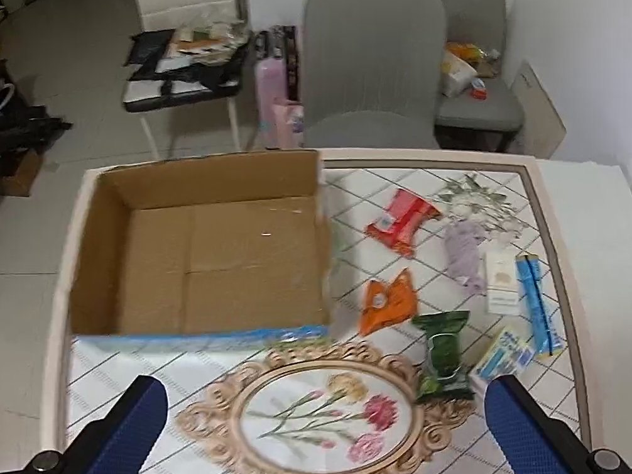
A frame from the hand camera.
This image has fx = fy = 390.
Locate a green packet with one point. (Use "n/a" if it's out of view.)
(443, 356)
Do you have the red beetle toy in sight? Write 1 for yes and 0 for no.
0
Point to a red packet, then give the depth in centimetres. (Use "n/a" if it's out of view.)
(401, 220), 60.5 cm
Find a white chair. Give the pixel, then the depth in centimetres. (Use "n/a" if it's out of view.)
(187, 26), 127.0 cm
